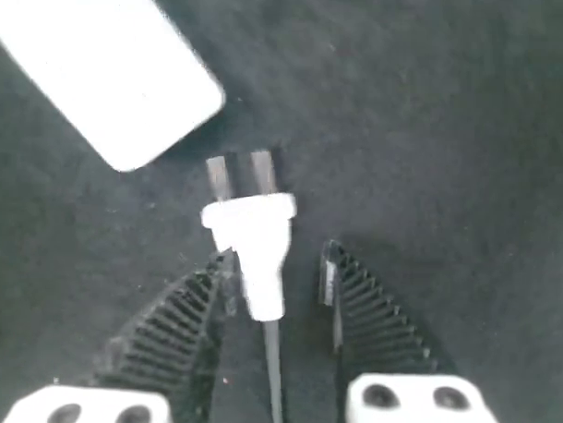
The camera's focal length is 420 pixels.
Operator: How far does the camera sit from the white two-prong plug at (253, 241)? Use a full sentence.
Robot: The white two-prong plug at (253, 241) lies at roughly 11.6 cm from the camera.
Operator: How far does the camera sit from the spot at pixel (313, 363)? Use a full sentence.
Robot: The spot at pixel (313, 363) lies at roughly 14.2 cm from the camera.
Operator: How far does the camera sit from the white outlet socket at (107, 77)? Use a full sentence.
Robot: The white outlet socket at (107, 77) lies at roughly 9.3 cm from the camera.
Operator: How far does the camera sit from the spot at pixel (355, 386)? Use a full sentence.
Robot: The spot at pixel (355, 386) lies at roughly 7.7 cm from the camera.
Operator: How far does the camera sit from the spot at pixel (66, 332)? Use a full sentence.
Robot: The spot at pixel (66, 332) lies at roughly 13.1 cm from the camera.
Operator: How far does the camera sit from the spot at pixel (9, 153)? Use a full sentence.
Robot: The spot at pixel (9, 153) lies at roughly 11.4 cm from the camera.
